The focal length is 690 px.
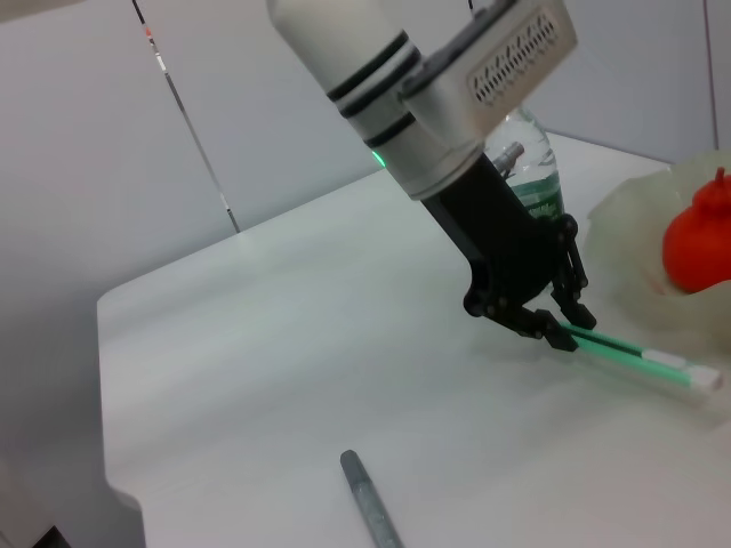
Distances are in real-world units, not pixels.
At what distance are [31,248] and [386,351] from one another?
49.9cm

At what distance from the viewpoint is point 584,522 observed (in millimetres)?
374

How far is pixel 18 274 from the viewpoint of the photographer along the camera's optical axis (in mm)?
832

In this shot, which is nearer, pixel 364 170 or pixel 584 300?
pixel 584 300

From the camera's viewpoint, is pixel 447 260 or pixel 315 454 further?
pixel 447 260

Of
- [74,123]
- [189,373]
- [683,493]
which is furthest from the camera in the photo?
[74,123]

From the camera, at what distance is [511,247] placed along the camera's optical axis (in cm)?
42.8

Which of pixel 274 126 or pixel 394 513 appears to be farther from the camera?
pixel 274 126

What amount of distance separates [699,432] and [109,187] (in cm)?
69.8

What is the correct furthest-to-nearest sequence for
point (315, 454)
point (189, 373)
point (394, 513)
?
point (189, 373) → point (315, 454) → point (394, 513)

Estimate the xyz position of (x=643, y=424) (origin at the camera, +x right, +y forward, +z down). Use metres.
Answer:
(0.163, 0.420, 0.090)

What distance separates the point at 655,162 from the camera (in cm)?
71.6

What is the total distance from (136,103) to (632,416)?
25.65 inches

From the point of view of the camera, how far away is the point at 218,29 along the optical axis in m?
0.816

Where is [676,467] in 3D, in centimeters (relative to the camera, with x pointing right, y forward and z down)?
(16.8, 38.6, 10.6)

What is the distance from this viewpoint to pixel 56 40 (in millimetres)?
757

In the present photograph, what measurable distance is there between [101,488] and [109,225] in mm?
384

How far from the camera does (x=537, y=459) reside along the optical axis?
0.422 meters

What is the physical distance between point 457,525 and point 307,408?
17.5 centimetres

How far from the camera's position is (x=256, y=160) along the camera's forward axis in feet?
2.941

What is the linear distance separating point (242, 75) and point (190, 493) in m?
0.535

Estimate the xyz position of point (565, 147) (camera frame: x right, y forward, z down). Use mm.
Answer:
(228, 821, -151)

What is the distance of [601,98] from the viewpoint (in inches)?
29.76
